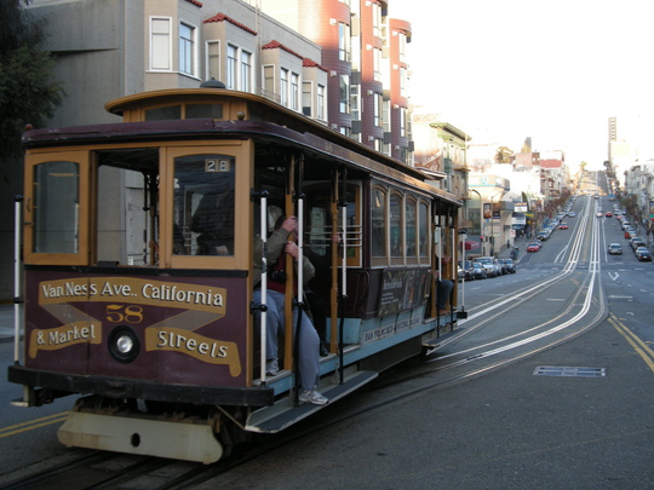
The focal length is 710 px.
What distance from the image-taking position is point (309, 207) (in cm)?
829

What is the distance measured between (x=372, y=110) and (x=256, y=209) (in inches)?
1578

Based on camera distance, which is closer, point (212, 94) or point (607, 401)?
point (212, 94)

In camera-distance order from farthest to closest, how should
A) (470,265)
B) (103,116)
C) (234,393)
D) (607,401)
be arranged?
(470,265) → (103,116) → (607,401) → (234,393)

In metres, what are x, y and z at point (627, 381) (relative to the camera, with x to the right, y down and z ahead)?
(4.34, 1.97, 10.18)

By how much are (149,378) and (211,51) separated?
21.5 metres

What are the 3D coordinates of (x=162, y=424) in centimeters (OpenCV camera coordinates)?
(-134, 147, 580)

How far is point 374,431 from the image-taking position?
7354 mm

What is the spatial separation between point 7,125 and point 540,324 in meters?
15.2

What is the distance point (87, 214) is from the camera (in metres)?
6.13

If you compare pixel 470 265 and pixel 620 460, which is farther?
pixel 470 265

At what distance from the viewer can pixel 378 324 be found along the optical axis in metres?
8.72

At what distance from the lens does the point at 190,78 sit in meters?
24.3

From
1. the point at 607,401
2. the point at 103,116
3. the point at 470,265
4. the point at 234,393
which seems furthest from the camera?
the point at 470,265

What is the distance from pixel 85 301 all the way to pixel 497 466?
12.5ft

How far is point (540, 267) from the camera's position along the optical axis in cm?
7309

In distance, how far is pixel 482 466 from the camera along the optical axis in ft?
20.2

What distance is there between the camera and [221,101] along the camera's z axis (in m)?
6.05

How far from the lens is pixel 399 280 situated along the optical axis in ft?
30.3

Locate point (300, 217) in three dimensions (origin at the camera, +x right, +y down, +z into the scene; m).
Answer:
(-0.23, -0.24, 6.16)

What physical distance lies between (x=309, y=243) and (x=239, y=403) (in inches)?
126

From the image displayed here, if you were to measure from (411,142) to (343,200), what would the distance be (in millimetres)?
48537
